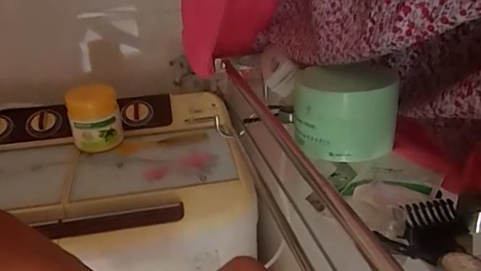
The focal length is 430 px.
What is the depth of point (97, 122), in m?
0.935
